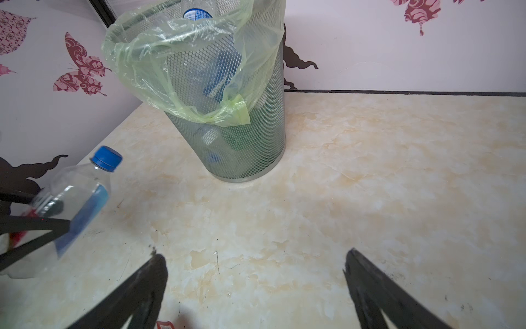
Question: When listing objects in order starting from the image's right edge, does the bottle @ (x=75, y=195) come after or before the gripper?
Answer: after

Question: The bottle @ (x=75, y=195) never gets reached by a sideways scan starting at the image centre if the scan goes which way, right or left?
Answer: right

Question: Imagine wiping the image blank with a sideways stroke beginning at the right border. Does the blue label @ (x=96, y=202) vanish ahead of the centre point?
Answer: no

